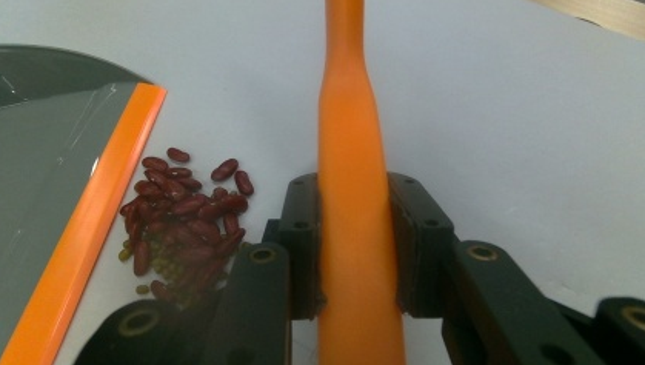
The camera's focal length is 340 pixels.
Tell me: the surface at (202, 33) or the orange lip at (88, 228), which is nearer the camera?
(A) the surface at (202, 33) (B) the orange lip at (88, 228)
B
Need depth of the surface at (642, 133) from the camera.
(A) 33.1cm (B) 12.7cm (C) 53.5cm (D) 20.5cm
D
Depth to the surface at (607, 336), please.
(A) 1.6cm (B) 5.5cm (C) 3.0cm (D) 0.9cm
B
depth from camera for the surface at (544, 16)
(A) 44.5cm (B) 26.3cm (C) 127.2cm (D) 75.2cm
B
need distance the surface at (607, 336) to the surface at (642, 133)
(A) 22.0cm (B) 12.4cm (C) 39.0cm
A
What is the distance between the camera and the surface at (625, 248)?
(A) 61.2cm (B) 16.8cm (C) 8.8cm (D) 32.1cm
B
